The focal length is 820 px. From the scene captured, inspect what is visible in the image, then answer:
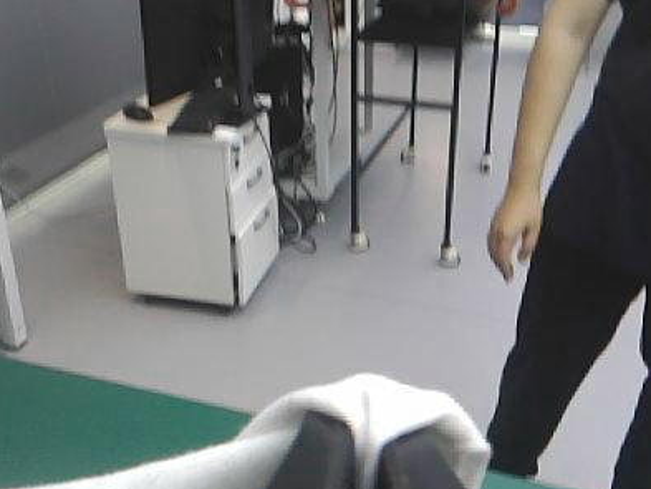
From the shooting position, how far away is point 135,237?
2601 millimetres

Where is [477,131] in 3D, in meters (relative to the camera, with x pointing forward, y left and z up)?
(4.123, -0.772, 0.571)

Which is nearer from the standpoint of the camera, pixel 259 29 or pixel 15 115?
pixel 259 29

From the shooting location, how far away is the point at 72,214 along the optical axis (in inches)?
129.11

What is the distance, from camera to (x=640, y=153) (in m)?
1.135

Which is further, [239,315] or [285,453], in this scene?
[239,315]

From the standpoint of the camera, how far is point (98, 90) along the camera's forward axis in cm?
372.1

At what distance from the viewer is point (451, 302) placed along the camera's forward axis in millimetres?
2692

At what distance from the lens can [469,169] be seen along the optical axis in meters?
3.687

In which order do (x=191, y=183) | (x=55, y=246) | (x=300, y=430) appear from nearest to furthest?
(x=300, y=430), (x=191, y=183), (x=55, y=246)

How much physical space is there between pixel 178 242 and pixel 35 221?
947mm

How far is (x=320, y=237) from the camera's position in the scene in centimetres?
310.2

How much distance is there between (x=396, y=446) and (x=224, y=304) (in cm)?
254.2

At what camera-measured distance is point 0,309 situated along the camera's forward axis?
246.3cm

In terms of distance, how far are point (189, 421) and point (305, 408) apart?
0.868 m

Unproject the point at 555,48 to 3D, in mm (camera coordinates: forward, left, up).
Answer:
(1134, -321, 272)

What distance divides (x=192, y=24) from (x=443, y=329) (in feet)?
3.855

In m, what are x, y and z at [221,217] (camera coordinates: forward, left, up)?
(2.481, 0.314, 0.080)

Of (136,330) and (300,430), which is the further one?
(136,330)

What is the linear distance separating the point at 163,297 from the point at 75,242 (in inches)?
21.65

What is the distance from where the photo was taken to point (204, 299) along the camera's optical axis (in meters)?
2.639

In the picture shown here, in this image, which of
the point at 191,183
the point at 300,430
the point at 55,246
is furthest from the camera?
the point at 55,246

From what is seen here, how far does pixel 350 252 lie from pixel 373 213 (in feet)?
1.154
